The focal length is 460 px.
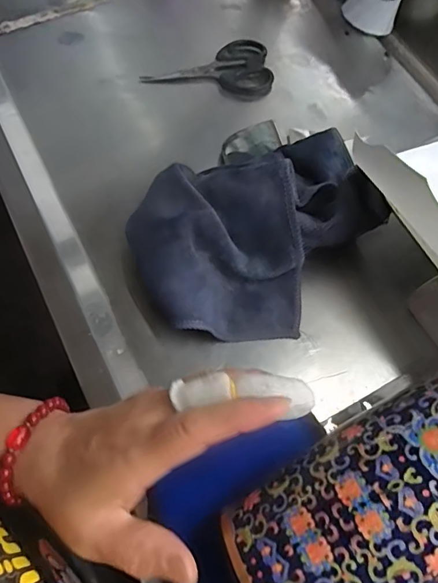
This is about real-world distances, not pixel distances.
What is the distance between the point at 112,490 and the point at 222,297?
0.577 feet

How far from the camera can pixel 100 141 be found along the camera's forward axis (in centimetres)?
75.8

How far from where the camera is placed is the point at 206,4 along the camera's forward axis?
1.748 ft

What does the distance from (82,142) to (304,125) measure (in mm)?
438

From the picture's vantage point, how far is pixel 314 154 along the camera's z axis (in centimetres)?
39.4

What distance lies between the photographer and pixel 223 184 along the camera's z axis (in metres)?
0.369

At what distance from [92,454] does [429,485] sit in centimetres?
15.9

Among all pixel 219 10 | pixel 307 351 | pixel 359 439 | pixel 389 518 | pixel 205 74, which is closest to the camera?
pixel 389 518

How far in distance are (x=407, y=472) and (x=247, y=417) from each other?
7.3 centimetres

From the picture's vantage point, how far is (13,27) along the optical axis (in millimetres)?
505

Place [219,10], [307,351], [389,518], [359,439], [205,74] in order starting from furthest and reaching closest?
[219,10] > [205,74] > [307,351] > [359,439] > [389,518]

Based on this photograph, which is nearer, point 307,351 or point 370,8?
point 307,351

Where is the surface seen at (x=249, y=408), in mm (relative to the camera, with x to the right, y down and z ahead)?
(14, 54, 215)

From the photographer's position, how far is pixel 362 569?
0.641 ft

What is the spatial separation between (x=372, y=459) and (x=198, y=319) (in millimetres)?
158

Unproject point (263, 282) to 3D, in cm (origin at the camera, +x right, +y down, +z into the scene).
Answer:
(3.7, -0.7, 37.9)

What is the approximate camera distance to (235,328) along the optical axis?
36.6 centimetres

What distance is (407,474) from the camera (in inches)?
7.93

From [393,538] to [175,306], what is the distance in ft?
0.649

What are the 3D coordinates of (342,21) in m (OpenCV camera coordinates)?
(0.137, -0.299, 0.512)

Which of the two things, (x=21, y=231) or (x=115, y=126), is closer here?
(x=115, y=126)

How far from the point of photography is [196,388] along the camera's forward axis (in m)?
0.239

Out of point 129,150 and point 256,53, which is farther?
point 129,150
